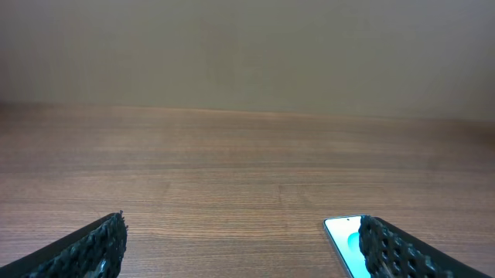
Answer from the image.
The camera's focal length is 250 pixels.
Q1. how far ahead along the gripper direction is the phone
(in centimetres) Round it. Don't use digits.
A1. Sixteen centimetres

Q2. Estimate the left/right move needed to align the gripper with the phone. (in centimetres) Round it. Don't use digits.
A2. Right twelve centimetres

